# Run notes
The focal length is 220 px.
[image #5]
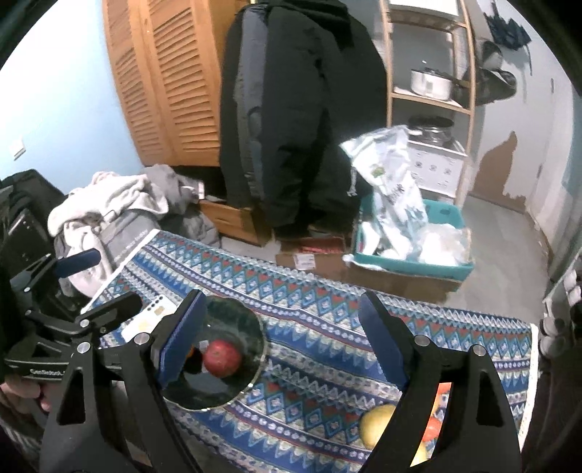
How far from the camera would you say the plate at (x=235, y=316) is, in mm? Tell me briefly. 408 millimetres or so.
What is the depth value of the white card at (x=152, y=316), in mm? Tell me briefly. Approximately 451 millimetres.
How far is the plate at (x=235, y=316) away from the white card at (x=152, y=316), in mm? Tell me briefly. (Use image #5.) Looks like 228 millimetres.
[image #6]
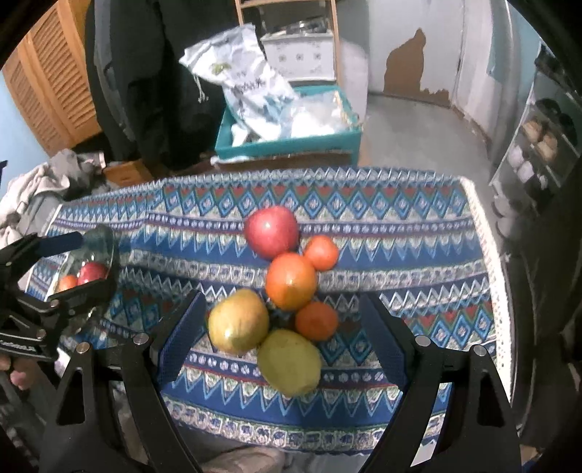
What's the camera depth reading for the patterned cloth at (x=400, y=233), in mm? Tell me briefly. It's about 302 millimetres away.
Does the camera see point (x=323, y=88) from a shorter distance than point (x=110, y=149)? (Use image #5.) Yes.
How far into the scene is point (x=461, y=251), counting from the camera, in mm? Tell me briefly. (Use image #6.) Estimated at 255 millimetres.
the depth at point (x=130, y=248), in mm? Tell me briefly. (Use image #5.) 624 millimetres.
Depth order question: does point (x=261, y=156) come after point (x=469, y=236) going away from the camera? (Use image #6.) Yes.
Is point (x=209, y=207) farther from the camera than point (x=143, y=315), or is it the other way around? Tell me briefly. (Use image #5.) I think point (x=209, y=207).
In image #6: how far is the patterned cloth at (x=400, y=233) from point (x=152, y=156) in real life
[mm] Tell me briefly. Looks like 697 millimetres.
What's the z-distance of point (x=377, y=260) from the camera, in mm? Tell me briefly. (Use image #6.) 291 millimetres.
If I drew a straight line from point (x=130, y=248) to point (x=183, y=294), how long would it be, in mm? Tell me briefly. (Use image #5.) They're about 301 millimetres apart.
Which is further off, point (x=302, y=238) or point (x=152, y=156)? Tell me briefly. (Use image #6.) Point (x=152, y=156) lies farther out.
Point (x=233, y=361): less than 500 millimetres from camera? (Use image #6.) Yes.
